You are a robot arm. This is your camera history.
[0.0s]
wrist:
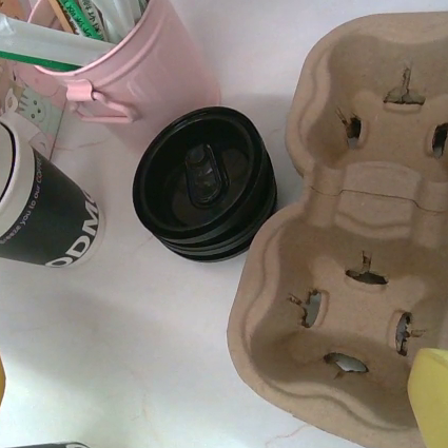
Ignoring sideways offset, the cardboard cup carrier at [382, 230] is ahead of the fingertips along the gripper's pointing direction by 100 millimeters.
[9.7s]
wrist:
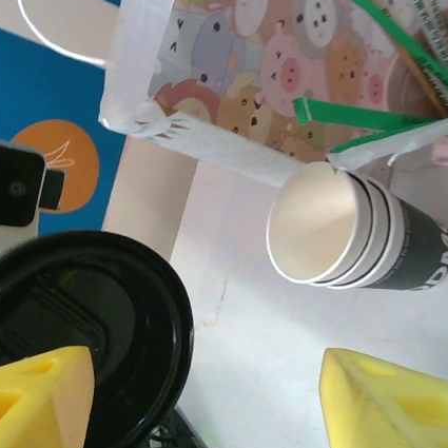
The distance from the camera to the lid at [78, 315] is 149 millimeters.
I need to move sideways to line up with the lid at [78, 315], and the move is 46 millimeters left.
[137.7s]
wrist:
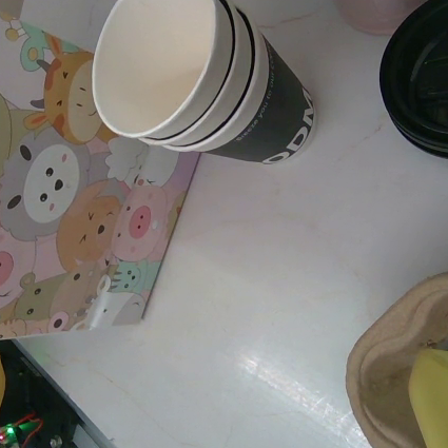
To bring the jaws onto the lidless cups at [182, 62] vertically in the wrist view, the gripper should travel 44 millimeters up.
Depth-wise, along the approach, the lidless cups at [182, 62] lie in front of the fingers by 202 millimeters.
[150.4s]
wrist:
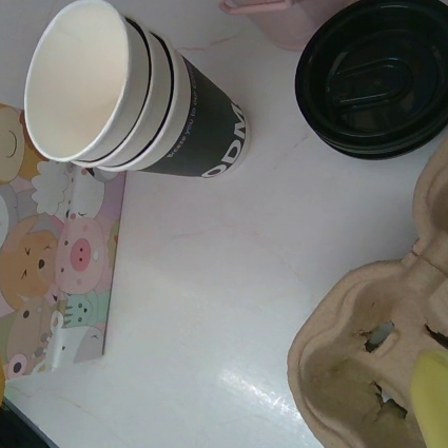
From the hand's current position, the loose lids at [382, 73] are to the right.
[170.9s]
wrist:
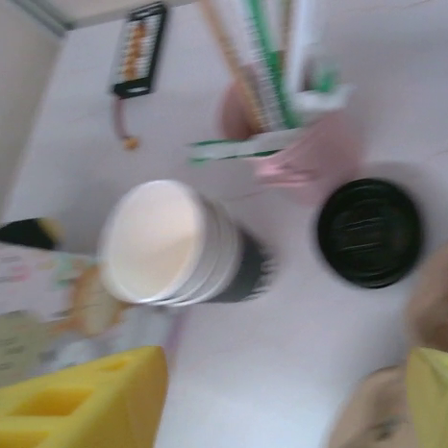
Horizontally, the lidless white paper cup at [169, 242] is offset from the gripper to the left.
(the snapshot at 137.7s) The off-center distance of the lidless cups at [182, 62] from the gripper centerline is 15 millimeters left.
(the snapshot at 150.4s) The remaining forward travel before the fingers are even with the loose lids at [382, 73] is 187 millimeters.
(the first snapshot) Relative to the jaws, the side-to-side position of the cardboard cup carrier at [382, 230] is 82 millimeters right.
